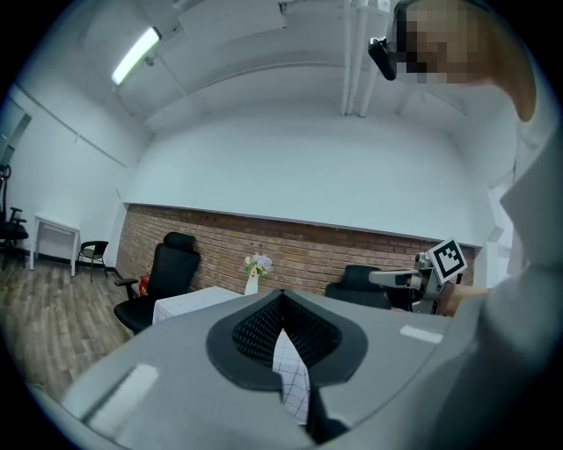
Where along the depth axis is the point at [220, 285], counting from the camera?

1.074 m

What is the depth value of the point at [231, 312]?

0.068 m

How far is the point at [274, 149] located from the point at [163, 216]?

1.646 m

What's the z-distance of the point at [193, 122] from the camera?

1.689 m

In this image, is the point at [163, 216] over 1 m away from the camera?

yes

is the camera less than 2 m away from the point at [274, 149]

yes

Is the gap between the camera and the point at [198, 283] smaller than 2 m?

yes

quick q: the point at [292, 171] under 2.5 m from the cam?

yes

